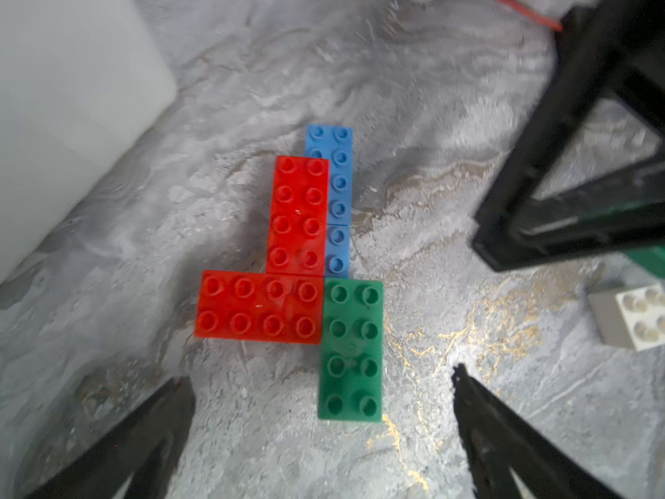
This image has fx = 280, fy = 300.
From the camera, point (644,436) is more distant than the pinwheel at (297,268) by 0.040 metres.
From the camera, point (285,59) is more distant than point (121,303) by 0.036 metres.
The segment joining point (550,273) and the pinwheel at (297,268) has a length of 0.175 metres.
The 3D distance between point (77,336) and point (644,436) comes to 0.356 metres.
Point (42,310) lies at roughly 0.168 metres from the camera.
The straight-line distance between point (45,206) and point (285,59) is 0.181 metres.
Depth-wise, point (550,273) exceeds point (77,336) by 0.030 metres.
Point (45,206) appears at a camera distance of 0.155 metres.
